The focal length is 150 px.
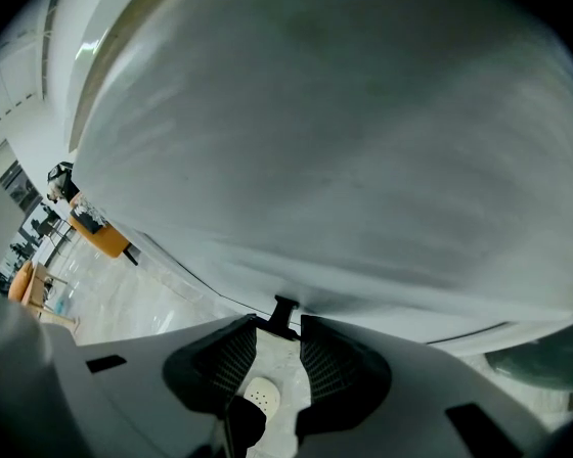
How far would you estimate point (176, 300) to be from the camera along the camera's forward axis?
2.113 ft

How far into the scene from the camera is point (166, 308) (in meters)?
0.616

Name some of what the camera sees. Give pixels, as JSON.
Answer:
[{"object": "small black handle", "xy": [283, 312]}]

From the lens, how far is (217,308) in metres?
0.606

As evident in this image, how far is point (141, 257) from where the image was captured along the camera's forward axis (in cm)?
87.1
